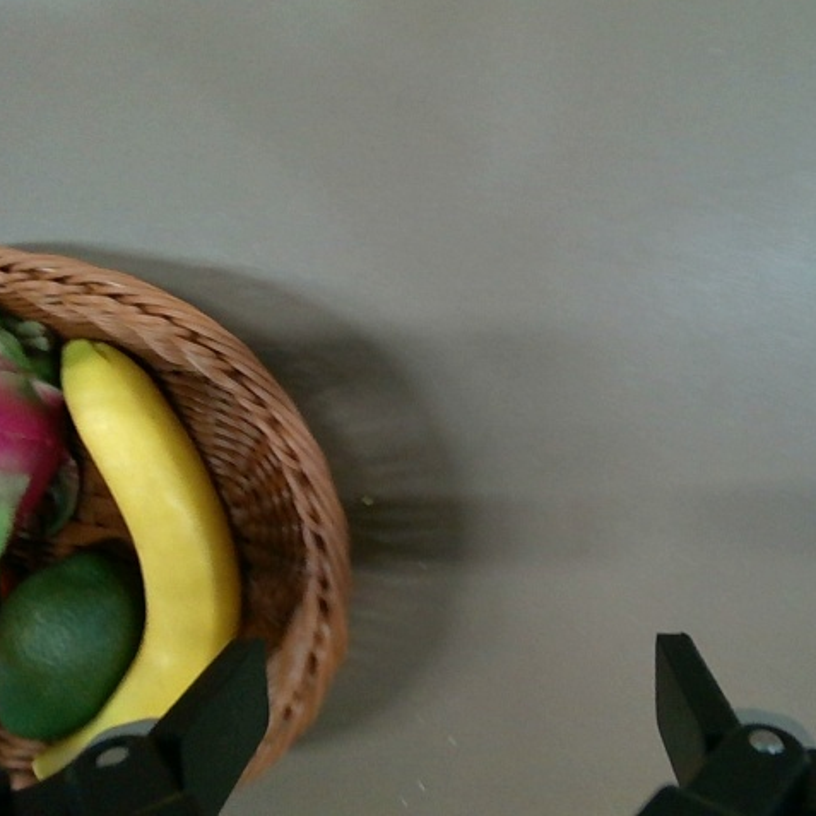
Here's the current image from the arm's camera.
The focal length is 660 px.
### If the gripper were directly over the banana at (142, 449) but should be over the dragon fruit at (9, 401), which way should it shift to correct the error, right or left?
left

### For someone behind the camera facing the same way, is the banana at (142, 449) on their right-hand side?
no

